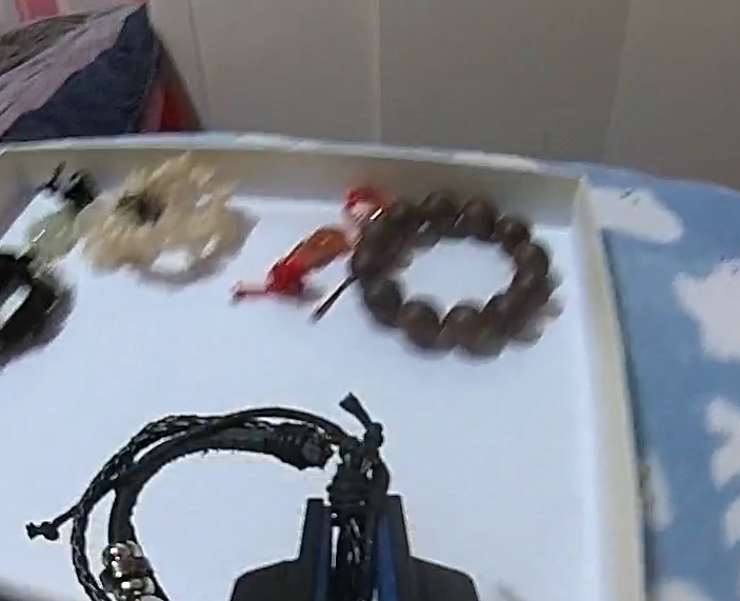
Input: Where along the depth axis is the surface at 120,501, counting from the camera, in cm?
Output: It's roughly 12.9 cm from the lens.
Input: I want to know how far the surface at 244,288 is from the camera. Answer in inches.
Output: It's about 11.6 in away.
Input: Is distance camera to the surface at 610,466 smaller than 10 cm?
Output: No
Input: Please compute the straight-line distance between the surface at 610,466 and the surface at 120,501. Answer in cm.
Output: approx 16.4 cm
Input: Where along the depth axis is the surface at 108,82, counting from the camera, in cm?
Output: About 95.0 cm from the camera.
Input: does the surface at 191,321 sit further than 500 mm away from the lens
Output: No
